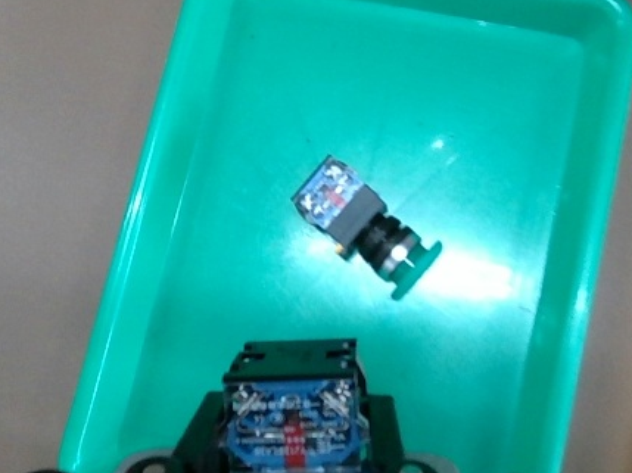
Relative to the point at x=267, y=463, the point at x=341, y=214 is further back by 6 inches.
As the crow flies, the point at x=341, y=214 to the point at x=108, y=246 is 6 inches.
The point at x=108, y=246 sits 14 inches from the camera.
